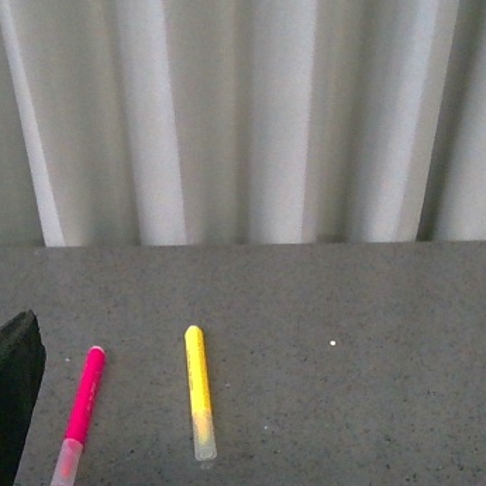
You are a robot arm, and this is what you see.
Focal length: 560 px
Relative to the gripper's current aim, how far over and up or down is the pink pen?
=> Lining up the fingers on the pink pen means moving them 11.3 centimetres to the left and 28.4 centimetres down.
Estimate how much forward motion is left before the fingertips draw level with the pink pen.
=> The approach depth from the fingertips to the pink pen is about 21.2 centimetres.
